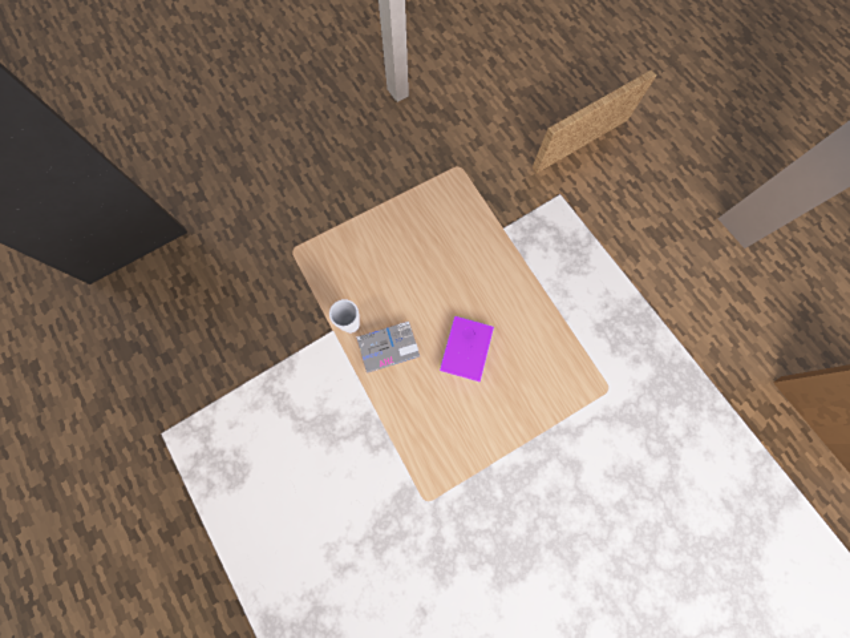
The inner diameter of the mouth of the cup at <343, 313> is 5.1 cm.
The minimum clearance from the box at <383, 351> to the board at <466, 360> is 4.7 cm.
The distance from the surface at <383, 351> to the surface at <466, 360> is 17.4 cm.
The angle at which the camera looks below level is 75 deg.
